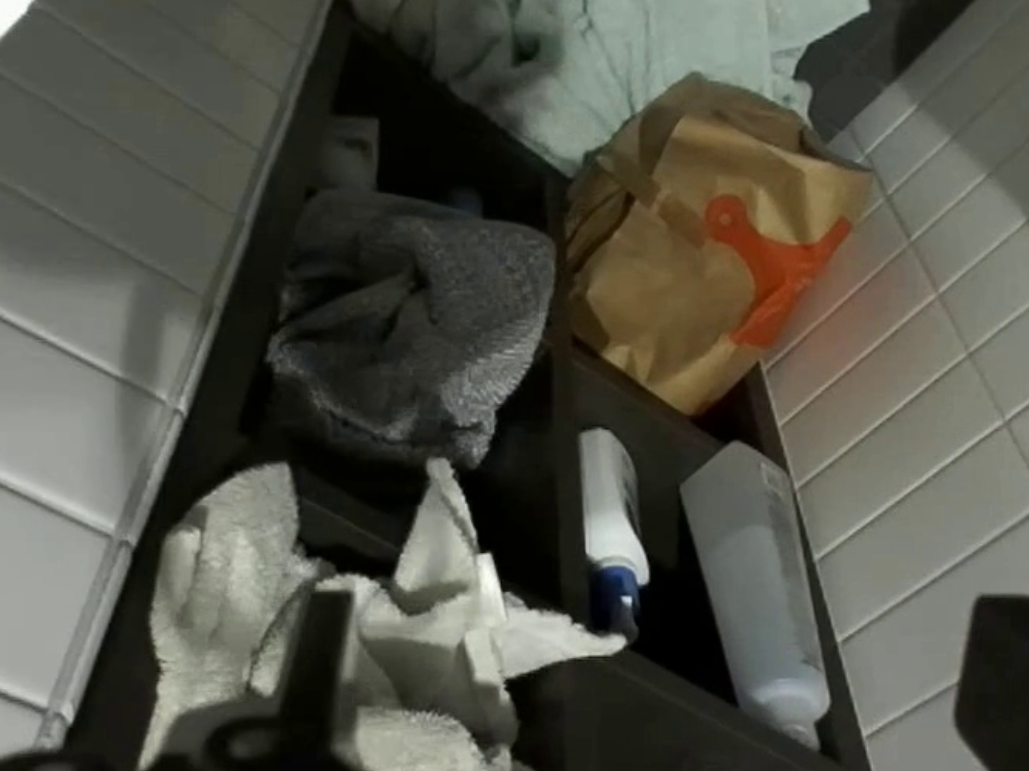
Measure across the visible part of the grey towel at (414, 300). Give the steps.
Real span ≈ 15.3 cm
Edge pixels: (378, 459), (437, 206)
Apparent span = √((437 - 378)² + (459 - 206)²) = 260 px
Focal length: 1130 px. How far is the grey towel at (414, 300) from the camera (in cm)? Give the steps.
Depth = focal length × real span / apparent span = 1130 × 15.3 / 260 = 66.5 cm
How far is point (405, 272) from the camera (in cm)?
63.4
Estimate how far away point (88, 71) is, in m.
0.53
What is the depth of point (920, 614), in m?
0.65
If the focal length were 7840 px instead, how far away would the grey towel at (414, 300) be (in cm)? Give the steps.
Depth = focal length × real span / apparent span = 7840 × 15.3 / 260 = 461.4 cm
